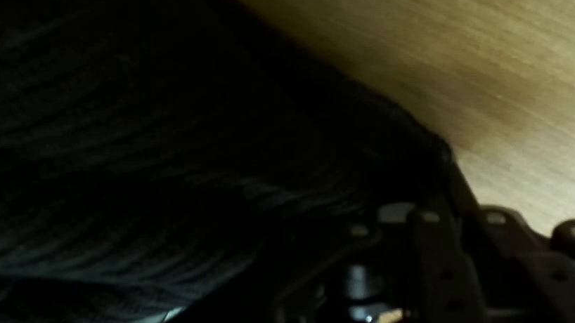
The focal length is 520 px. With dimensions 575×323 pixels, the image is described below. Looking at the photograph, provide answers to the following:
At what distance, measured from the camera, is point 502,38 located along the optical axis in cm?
14.2

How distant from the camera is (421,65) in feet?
0.517

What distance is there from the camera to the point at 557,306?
0.086m

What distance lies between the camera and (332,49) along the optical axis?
16.9 cm

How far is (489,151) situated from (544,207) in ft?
0.095

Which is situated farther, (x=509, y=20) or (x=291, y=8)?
(x=291, y=8)

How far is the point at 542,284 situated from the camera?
0.300 feet

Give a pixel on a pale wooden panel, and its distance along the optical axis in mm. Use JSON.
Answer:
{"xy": [559, 31], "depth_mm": 134}

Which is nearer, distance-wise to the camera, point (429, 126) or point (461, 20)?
point (461, 20)

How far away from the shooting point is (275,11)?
0.169 m

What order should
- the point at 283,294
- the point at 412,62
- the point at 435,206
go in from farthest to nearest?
the point at 412,62, the point at 435,206, the point at 283,294

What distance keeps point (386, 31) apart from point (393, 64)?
0.037ft

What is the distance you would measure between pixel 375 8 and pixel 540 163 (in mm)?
72

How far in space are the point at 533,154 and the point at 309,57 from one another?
3.10 inches

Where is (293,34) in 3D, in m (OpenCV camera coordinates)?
(0.002, -0.042, 0.172)

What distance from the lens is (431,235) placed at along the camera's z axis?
0.375 feet

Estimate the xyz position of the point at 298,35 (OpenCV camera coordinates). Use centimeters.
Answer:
(0.4, -4.2, 17.1)

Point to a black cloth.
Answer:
(102, 122)

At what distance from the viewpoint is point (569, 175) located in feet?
0.515
